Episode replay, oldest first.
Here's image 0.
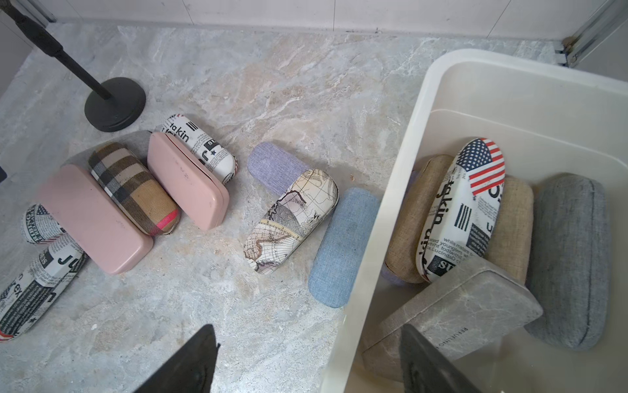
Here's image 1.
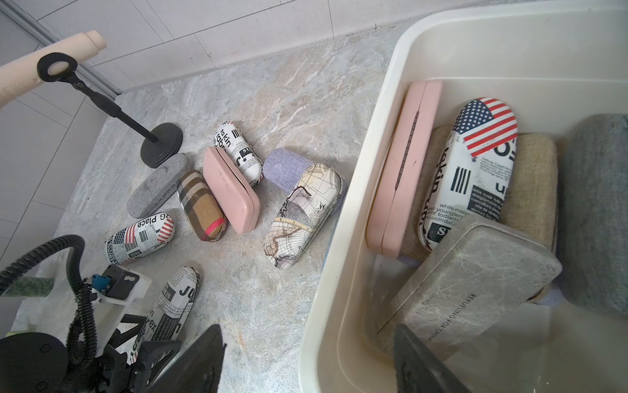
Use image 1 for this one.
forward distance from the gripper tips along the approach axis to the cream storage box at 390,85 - 6.0 inches
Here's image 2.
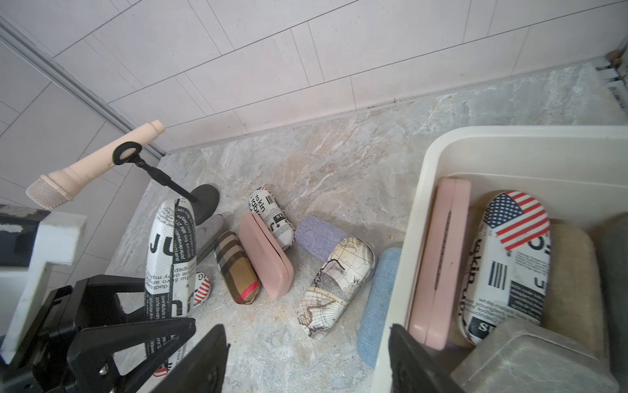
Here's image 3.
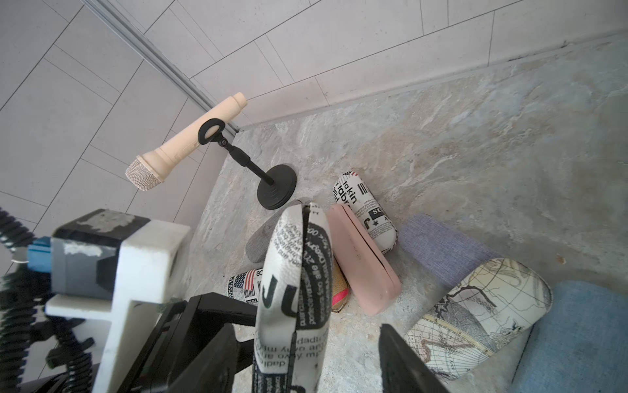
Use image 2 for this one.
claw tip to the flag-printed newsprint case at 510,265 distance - 9.4 inches
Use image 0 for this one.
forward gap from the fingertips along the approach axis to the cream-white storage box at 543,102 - 6.3 inches
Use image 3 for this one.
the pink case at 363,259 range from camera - 12.4 inches
